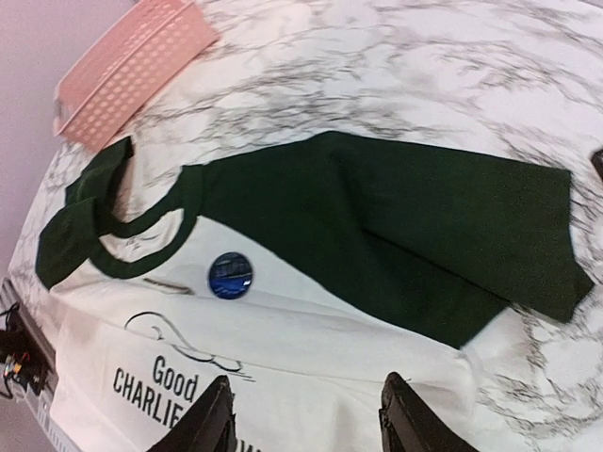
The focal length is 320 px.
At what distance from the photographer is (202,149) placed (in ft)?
1.158

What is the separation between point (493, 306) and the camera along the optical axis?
0.198m

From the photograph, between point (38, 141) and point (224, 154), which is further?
point (38, 141)

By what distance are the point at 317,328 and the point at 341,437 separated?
0.290ft

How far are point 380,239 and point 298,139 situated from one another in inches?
5.25

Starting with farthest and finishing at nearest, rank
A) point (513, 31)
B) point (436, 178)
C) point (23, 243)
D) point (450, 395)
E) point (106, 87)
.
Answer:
point (23, 243) → point (106, 87) → point (513, 31) → point (436, 178) → point (450, 395)

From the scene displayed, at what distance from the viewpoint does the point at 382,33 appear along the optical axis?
32.5 cm

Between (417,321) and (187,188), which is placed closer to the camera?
(417,321)

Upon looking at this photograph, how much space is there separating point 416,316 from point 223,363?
16.6 centimetres

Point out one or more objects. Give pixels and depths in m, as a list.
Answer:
- basket (132, 66): 0.376 m

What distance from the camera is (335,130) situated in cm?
30.0

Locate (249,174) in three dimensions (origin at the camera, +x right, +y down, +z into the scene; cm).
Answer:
(-5.3, -4.9, 31.1)

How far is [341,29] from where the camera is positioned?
348 millimetres

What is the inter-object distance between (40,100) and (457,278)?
768mm

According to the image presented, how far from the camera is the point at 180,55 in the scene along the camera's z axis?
0.411 m

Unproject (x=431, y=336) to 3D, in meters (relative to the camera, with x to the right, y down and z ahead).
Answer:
(0.089, 0.078, 0.202)

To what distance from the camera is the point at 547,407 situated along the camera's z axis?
6.40 inches

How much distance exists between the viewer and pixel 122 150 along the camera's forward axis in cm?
38.4
